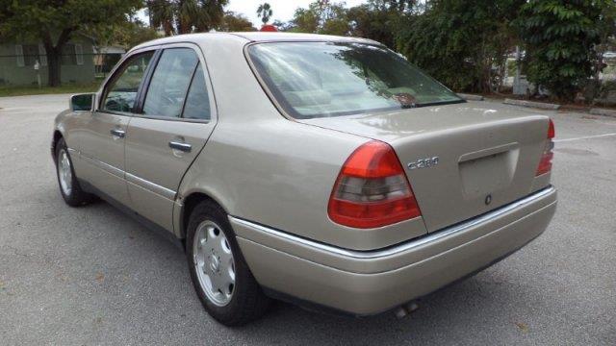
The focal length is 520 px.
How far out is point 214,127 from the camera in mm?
2861

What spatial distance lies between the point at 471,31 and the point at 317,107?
16294 mm

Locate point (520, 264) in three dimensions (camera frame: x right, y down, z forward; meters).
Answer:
(1.54, 0.67, 3.77)

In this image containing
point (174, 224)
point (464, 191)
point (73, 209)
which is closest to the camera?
point (464, 191)

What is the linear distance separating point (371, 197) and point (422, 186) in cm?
27

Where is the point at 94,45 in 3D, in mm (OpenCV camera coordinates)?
(-14289, -8548, 34750)

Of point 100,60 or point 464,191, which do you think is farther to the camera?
point 100,60

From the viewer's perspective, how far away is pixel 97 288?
346 cm

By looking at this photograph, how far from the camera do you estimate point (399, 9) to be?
25.7m

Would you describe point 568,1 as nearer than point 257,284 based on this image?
No

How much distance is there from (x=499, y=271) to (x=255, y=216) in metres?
2.02

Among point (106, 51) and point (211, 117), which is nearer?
point (211, 117)

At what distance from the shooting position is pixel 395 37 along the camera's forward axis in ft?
71.0

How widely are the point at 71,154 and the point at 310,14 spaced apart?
33.7 m

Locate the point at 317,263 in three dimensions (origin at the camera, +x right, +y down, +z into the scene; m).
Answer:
(0.04, 0.40, 2.27)

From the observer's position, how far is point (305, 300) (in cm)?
241

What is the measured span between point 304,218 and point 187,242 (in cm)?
114

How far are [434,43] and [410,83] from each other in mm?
16186

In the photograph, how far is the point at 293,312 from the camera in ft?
10.2

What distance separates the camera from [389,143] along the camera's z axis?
7.27 ft

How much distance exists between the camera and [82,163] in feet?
15.1

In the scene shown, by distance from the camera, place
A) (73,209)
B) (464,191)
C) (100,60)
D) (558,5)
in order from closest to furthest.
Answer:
(464,191), (73,209), (558,5), (100,60)

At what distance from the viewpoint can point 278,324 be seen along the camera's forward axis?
118 inches
